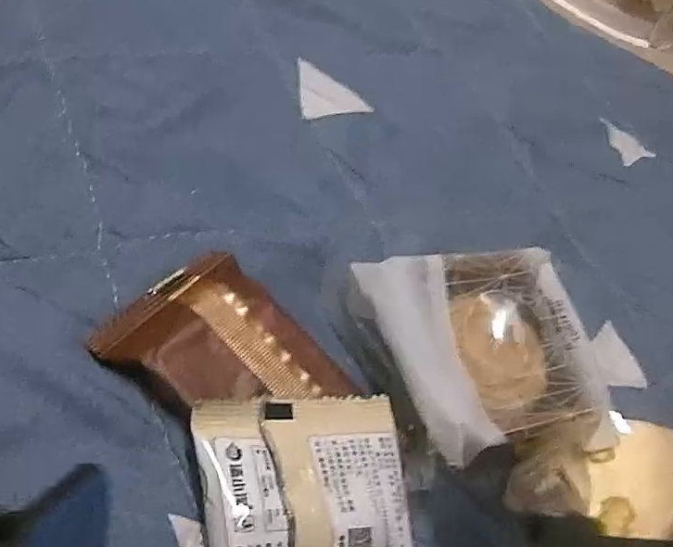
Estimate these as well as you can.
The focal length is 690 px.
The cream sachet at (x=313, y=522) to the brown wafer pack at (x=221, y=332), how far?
6.4cm.

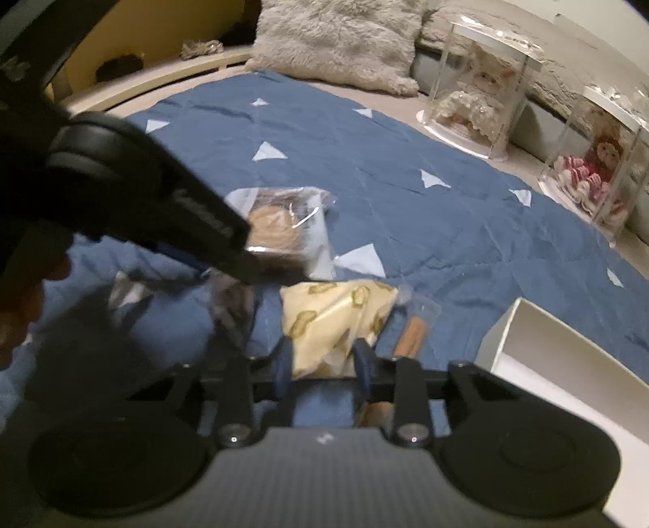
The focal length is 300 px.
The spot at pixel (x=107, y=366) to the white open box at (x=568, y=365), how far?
31.7cm.

